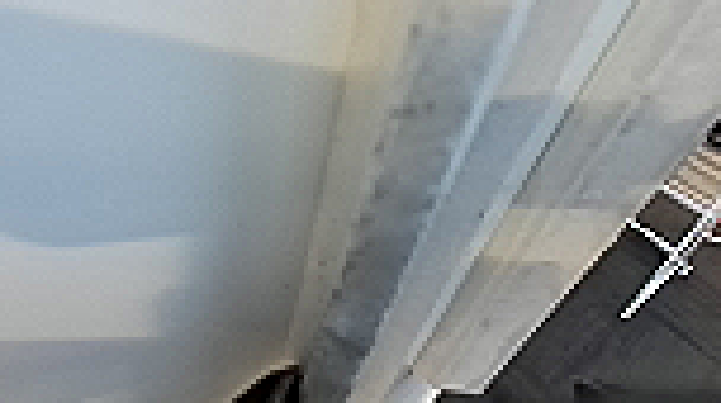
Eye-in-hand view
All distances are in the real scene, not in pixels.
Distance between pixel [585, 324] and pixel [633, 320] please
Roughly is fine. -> Approx. 0.2 m.
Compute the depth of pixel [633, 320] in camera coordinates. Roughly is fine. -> Approx. 1.5 m.
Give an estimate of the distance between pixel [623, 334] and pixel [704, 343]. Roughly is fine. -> Approx. 0.3 m.
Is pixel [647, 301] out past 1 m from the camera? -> Yep.
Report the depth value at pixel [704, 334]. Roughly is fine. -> Approx. 1.6 m.
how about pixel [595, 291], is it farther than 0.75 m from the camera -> Yep.
